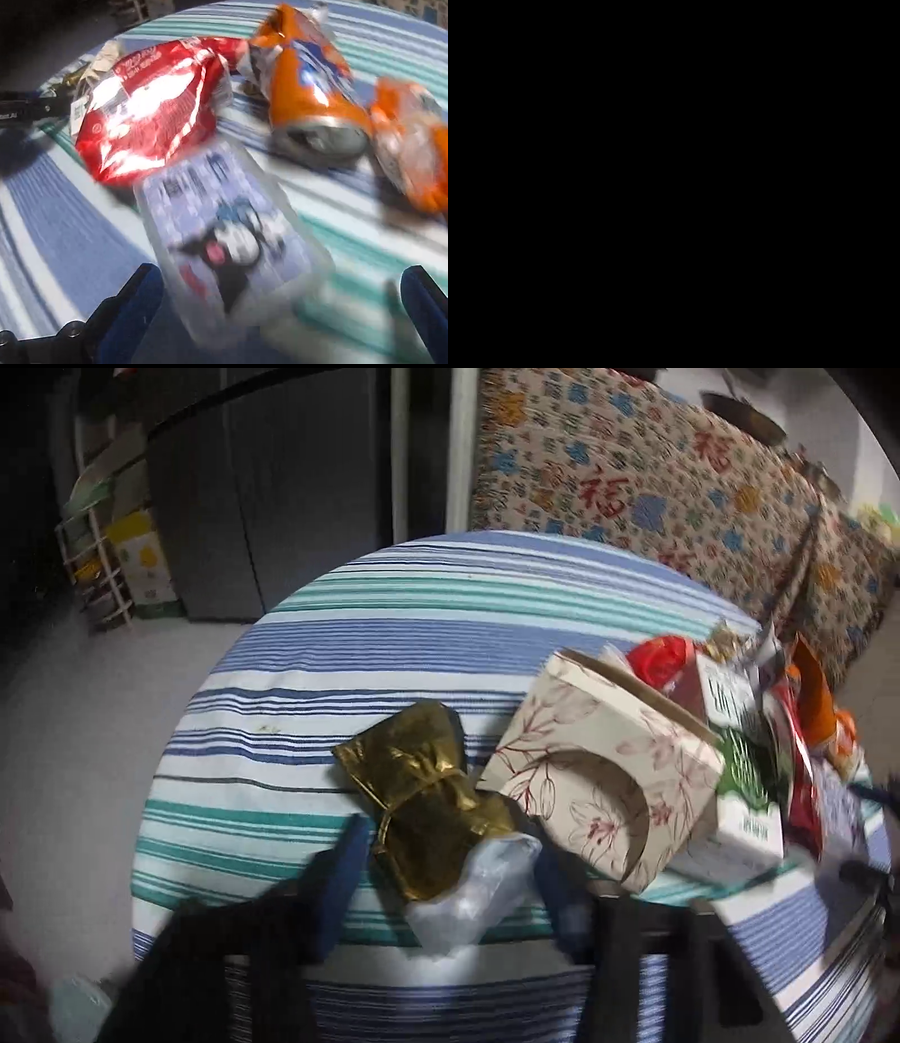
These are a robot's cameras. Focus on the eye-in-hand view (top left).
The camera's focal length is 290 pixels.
[INFO] true distance the spot at pixel (84, 24) to the spot at pixel (100, 269): 290.9 cm
[INFO] farther from lens, the spot at pixel (439, 5) or the spot at pixel (100, 269): the spot at pixel (439, 5)
[INFO] how much farther the spot at pixel (84, 24) is than the spot at pixel (347, 22): 192.9 cm
